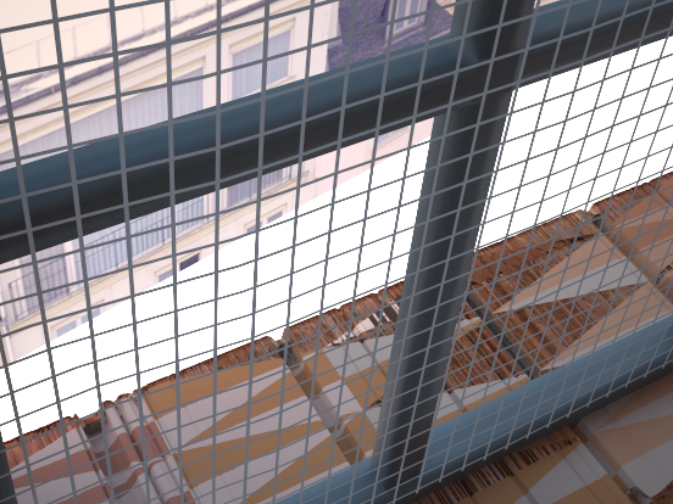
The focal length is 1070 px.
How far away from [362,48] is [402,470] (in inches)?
231

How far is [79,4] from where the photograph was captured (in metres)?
4.76

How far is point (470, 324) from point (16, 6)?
405 centimetres

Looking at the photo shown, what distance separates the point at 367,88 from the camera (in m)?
0.49

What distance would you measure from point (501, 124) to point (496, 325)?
0.43 meters

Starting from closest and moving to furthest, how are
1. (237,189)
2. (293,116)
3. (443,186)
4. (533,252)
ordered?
(293,116) < (443,186) < (533,252) < (237,189)

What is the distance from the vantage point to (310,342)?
36.4 inches

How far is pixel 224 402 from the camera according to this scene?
2.88 ft

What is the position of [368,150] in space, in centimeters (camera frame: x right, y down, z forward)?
(22, -69, 722)

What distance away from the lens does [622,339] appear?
0.92m

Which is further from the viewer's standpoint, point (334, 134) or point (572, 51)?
point (572, 51)

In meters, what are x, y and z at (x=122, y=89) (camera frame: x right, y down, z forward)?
(-1.07, -0.82, 5.30)

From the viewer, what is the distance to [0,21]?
178 inches

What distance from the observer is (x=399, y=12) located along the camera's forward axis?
6458 millimetres

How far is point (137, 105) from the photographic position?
5.44 m

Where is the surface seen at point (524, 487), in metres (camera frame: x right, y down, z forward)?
(0.14, 0.18, 0.85)

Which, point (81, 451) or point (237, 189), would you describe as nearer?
point (81, 451)

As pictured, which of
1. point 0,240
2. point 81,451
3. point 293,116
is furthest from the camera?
point 81,451

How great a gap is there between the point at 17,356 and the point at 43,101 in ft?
5.75

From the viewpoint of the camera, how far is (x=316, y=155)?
498 millimetres

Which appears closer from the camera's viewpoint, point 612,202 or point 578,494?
point 578,494

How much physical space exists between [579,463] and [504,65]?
0.44m

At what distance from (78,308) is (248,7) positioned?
2.02m
